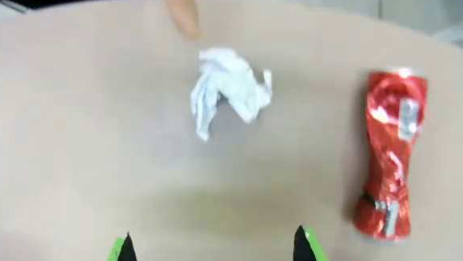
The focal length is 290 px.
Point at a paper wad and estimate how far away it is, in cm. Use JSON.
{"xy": [229, 89], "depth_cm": 20.6}
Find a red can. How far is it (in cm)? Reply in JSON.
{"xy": [389, 152], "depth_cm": 17.6}
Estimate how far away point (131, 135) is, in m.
0.227
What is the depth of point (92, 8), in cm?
21.5
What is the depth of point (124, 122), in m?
0.226
